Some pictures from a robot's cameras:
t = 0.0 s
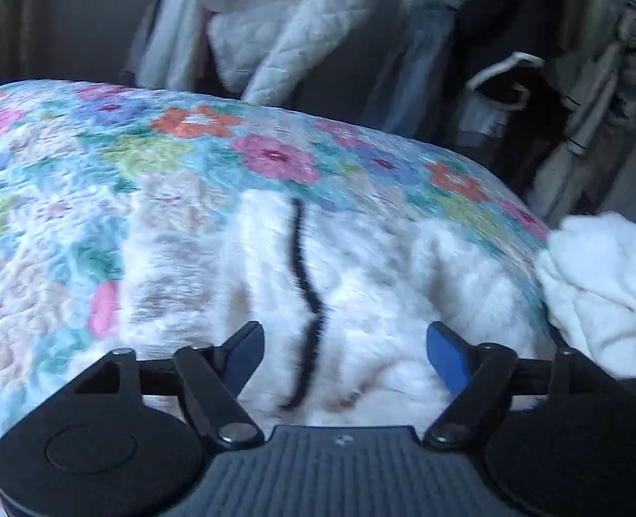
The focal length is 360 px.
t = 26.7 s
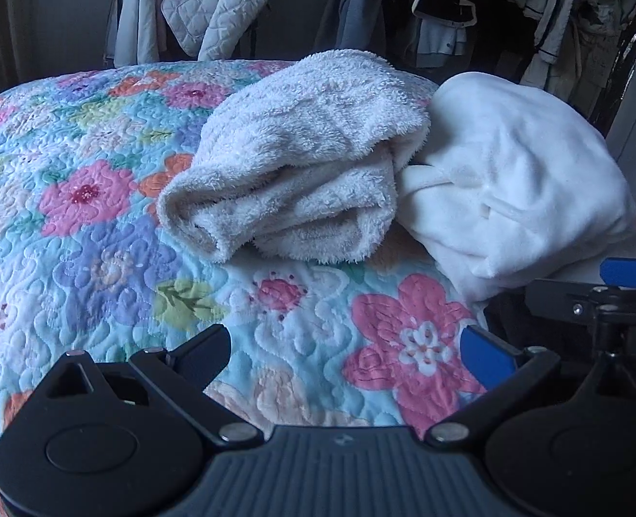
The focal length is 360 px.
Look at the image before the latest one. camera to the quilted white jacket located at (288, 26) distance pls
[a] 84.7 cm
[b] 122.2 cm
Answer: a
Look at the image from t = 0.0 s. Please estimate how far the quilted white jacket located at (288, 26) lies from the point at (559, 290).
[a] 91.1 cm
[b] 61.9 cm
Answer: a
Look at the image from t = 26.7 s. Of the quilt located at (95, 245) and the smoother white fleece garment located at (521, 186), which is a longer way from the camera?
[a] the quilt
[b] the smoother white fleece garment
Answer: a
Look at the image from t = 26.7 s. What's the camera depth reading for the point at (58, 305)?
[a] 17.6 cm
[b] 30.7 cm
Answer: b
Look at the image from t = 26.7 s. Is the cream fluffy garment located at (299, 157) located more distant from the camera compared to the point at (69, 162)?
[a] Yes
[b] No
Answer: b
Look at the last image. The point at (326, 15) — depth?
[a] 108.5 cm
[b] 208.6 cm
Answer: a
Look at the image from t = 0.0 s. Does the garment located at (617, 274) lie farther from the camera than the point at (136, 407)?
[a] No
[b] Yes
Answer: b
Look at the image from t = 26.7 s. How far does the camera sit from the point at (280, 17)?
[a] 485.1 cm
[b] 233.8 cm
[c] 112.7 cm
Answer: c
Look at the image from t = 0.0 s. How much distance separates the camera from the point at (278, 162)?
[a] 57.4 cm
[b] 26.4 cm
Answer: a
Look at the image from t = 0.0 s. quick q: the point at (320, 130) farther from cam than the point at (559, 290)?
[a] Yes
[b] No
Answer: a
